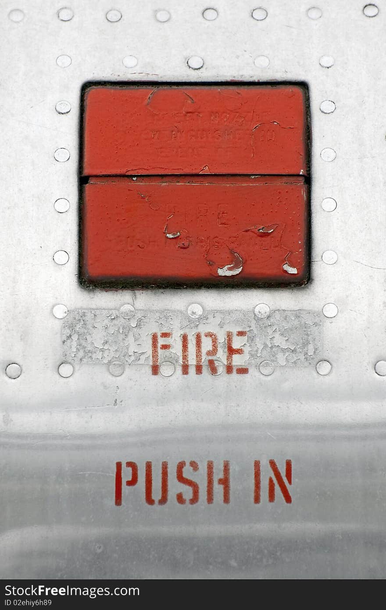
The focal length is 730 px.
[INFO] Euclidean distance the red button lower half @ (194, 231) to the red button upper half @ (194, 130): 53 millimetres
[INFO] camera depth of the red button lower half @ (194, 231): 371 millimetres
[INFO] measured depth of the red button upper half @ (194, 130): 375 millimetres
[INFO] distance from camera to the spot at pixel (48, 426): 369 millimetres
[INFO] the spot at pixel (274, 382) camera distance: 369 millimetres
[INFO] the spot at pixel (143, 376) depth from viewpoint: 370 millimetres
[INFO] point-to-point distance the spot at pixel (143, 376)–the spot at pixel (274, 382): 67 millimetres
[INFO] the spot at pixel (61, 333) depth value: 371 millimetres
